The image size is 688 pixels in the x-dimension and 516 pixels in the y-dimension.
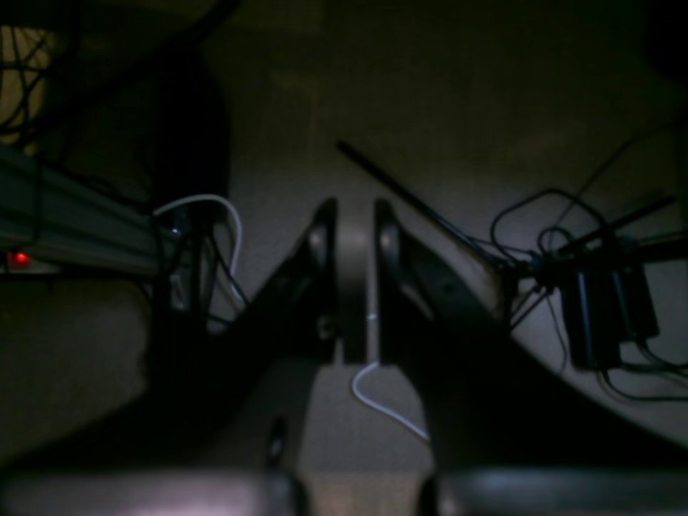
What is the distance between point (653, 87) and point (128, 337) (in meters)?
1.261

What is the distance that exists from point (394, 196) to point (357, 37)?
34.2cm

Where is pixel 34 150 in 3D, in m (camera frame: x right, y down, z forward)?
(-0.539, -0.187, 0.713)

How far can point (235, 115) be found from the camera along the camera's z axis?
0.764 m

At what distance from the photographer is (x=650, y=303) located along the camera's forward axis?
76.6cm

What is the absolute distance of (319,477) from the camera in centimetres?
70.5

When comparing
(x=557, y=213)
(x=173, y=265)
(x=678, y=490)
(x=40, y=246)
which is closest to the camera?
(x=678, y=490)

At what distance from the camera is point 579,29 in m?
0.886

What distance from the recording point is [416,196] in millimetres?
787

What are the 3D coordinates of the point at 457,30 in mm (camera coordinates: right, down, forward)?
(249, -498, 845)

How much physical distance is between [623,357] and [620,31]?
0.767 m

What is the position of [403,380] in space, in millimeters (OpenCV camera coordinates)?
(113, 232, 739)

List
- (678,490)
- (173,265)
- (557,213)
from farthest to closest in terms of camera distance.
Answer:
(557,213)
(173,265)
(678,490)

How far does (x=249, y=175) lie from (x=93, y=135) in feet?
0.912

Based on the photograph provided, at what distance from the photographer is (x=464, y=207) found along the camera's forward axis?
2.616ft

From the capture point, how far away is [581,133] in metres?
0.851

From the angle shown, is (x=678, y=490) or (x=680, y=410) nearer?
(x=678, y=490)

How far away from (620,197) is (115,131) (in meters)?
1.042

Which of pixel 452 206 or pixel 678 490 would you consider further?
pixel 452 206

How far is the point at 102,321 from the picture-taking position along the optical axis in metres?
0.715

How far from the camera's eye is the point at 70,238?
343mm

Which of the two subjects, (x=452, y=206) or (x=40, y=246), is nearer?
(x=40, y=246)

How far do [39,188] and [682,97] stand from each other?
1.252 m
